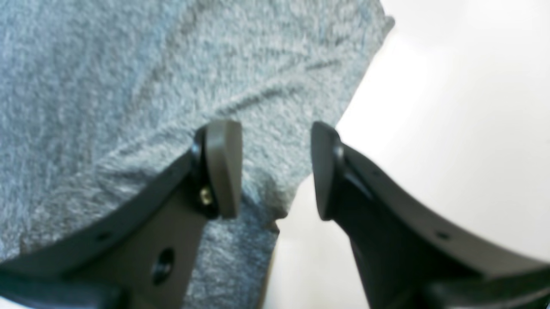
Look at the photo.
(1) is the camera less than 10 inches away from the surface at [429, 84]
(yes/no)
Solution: yes
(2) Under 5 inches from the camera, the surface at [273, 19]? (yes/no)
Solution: no
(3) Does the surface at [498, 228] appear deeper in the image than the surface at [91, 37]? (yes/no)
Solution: yes
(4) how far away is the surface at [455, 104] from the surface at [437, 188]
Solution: about 3.0 inches
